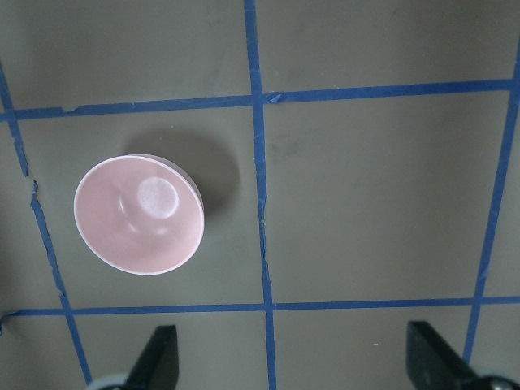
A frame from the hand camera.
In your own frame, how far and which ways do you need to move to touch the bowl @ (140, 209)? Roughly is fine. 14 cm to the left / 2 cm up / 24 cm forward
